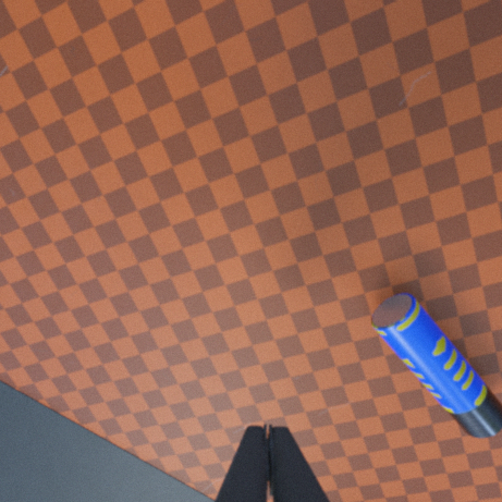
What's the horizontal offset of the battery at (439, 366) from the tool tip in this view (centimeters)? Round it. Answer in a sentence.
The arm's lateral step to align the jaws with the battery at (439, 366) is 5 centimetres right.

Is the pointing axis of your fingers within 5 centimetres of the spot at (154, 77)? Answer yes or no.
No.

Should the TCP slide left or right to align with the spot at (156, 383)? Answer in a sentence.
In the photo, the spot at (156, 383) is found to the left of the gripper.

